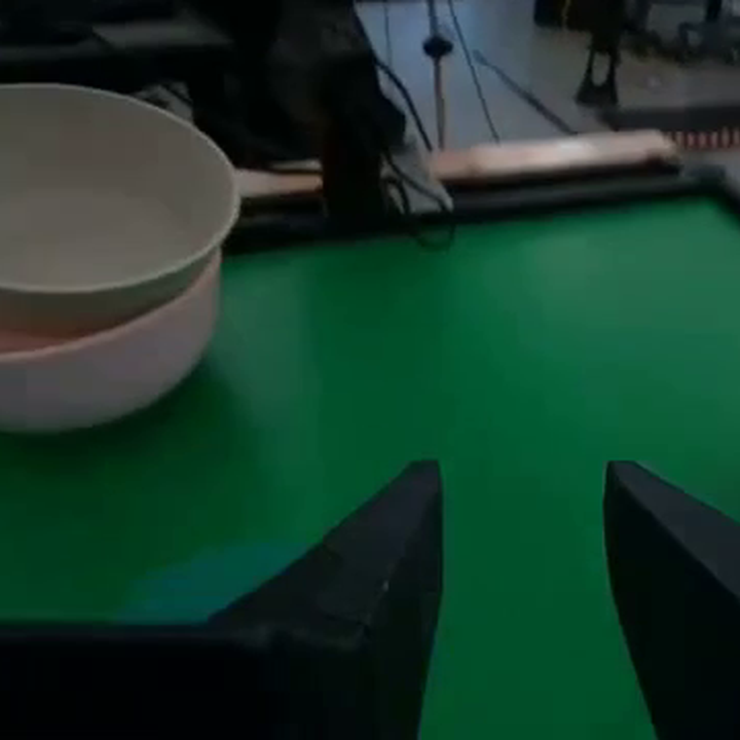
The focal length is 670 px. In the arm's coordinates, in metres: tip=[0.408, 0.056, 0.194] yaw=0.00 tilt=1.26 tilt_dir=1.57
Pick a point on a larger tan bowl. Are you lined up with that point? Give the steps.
Larger tan bowl: pixel (25, 358)
Where the gripper would land if lowered vertically: below the picture
Offset right in the picture ≈ -0.206 m
Offset up in the picture ≈ 0.164 m
Picture right, in the arm's axes = (cos(yaw), sin(yaw)) = (cos(0.00), sin(0.00)) = (1.000, 0.000)
Picture up, in the arm's axes = (-sin(yaw), cos(yaw)) = (0.000, 1.000)
Move = offset right × picture right + offset up × picture up = -0.206 × (1.000, 0.000) + 0.164 × (0.000, 1.000) = (-0.206, 0.164) m
New position = tip + move = (0.408, 0.056) + (-0.206, 0.164) = (0.202, 0.220) m
Distance to move = √((-0.206)² + 0.164²) = 0.263 m
Lined up (within 0.02 m)? 0.263 ≥ 0.02, so no
